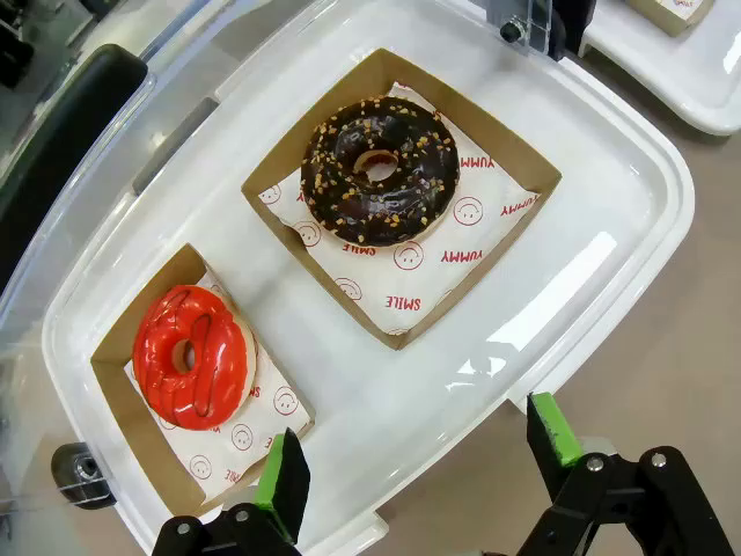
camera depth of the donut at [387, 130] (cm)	23
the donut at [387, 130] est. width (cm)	9
